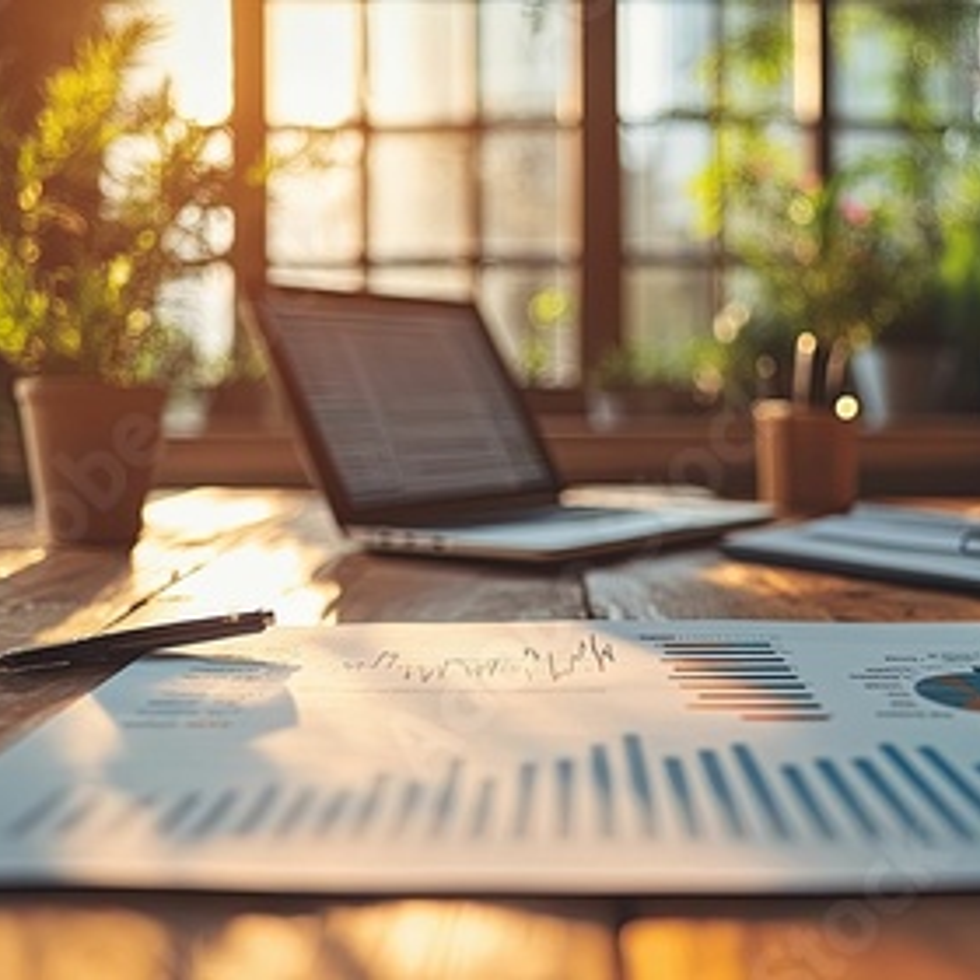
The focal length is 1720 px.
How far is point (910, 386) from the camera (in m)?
3.053
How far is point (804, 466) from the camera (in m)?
1.519
